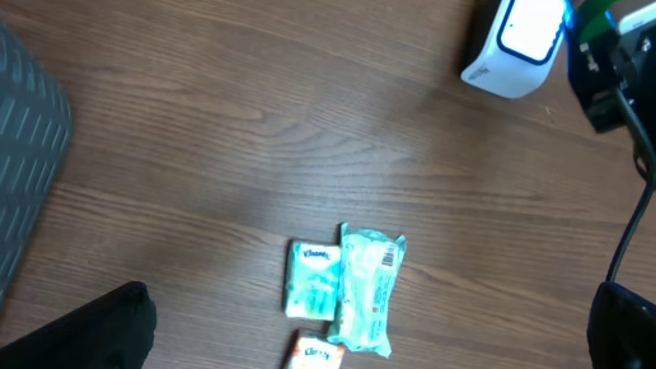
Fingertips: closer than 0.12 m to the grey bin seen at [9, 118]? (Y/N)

N.

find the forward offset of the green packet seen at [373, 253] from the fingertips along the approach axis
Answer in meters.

About 0.283 m.

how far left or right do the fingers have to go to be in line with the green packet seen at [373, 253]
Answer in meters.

Right 0.021 m.

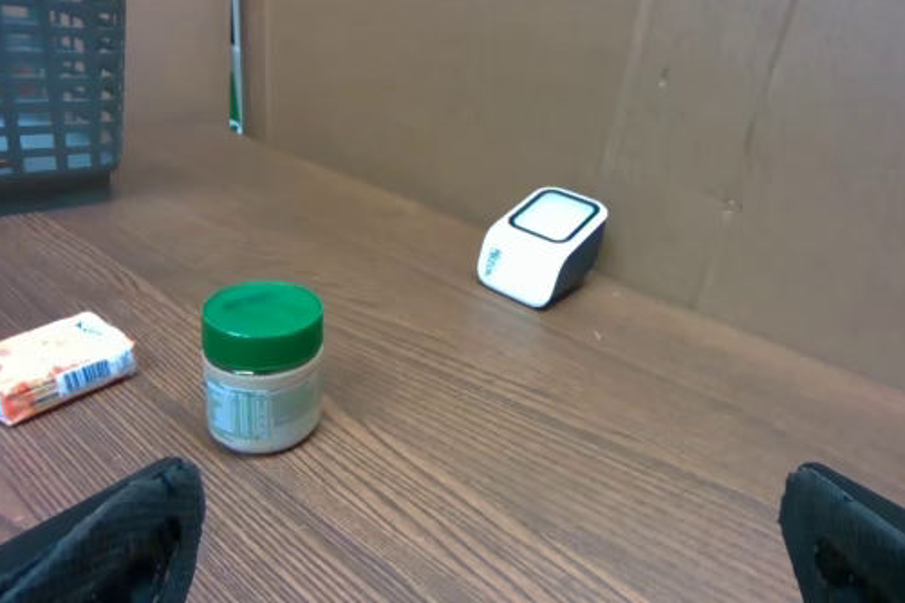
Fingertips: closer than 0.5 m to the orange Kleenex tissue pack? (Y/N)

Y.

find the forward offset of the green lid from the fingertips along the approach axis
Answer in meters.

About 0.218 m.

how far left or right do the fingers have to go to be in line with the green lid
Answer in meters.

Left 0.139 m.

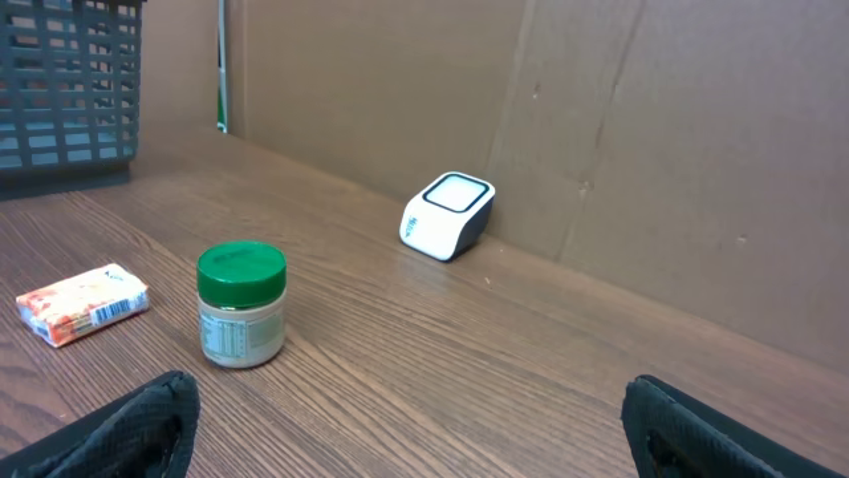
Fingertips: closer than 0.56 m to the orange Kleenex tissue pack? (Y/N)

Y.

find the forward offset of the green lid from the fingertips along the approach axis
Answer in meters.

About 0.218 m.

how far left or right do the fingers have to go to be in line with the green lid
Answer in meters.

Left 0.139 m.

